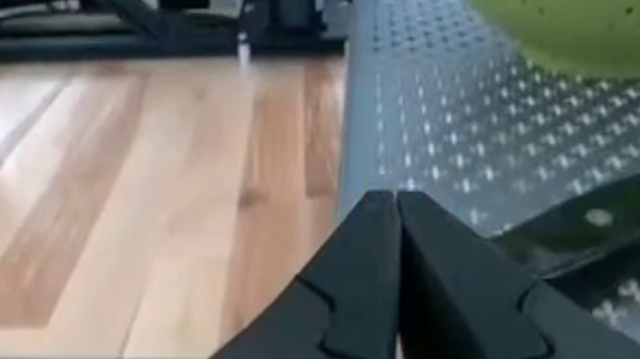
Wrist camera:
what depth is the spot at pixel [599, 48] at
Answer:
Depth: 25.5 cm.
what depth is the spot at pixel [170, 57] at
Answer:
Depth: 71.7 cm.
what depth is the spot at pixel [338, 48] at
Answer:
Depth: 71.0 cm.
what depth is the spot at pixel [199, 216] at
Answer:
Depth: 45.3 cm.
what depth is the spot at pixel [316, 22] at
Answer:
Depth: 71.8 cm.
